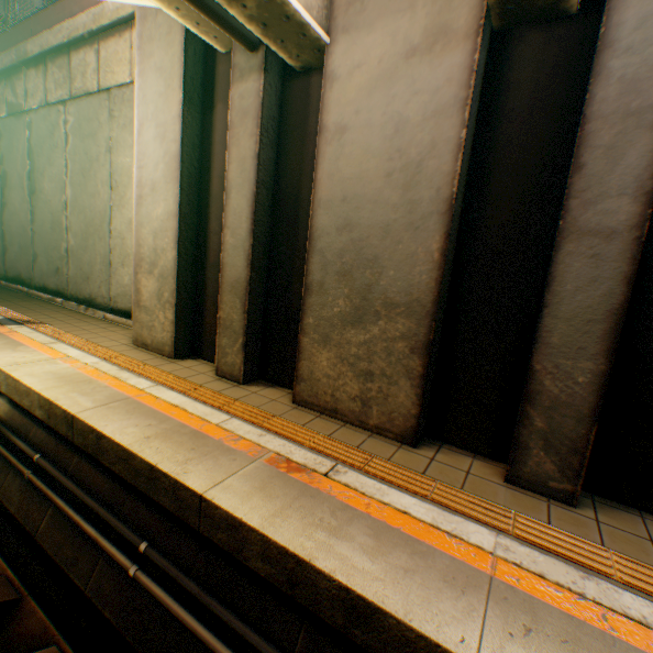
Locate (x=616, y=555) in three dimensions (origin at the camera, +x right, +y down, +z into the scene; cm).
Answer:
(208, 164, 253)

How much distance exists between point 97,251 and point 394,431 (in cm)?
802

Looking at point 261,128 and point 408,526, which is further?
point 261,128

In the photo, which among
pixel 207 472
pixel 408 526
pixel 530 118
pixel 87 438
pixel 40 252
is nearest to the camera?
pixel 408 526

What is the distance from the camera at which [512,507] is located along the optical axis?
116 inches

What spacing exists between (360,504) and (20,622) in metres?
2.88

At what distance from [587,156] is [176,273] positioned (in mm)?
5225

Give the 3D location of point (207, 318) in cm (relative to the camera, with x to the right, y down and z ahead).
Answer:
(-195, -14, 579)

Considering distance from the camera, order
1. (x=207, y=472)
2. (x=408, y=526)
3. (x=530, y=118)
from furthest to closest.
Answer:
(x=530, y=118) → (x=207, y=472) → (x=408, y=526)

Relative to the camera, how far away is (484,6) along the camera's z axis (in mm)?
3005

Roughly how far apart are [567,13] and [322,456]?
176 inches

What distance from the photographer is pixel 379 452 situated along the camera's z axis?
11.8 ft

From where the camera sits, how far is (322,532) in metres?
2.49

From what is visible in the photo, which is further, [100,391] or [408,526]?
[100,391]

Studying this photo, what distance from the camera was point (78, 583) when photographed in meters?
3.23

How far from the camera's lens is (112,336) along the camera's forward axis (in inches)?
264

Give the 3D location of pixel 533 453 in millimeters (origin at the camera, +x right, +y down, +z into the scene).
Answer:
(1863, 1140, 3160)

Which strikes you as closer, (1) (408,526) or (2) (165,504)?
(1) (408,526)

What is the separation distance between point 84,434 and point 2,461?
5.59 feet

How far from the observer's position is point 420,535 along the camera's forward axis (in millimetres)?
2550

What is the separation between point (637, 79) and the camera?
100 inches

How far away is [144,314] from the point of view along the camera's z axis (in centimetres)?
607

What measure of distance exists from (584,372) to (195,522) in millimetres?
3395
